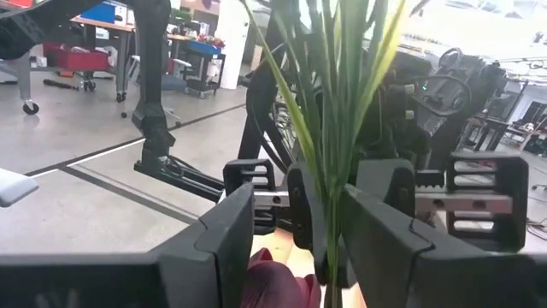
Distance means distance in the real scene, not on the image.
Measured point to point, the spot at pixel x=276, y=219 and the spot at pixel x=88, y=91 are 4442 millimeters apart.
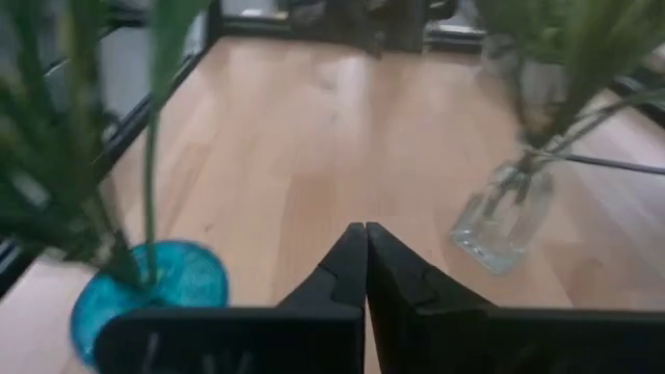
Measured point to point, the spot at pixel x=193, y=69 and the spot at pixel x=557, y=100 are 517 millimeters apart.
